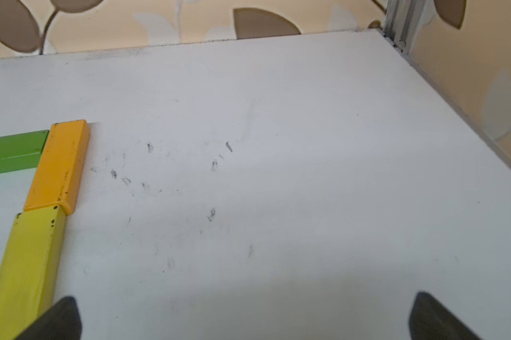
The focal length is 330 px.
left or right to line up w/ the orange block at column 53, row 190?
left
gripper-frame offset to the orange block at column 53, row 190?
0.136 m left / 0.056 m down / 0.134 m forward
